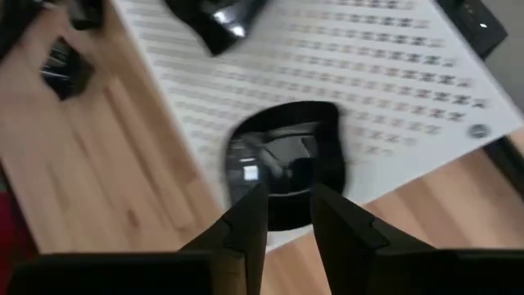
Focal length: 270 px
the glossy black wavy-rimmed mini plate located at (284, 155) distance from lens ... 183 millimetres
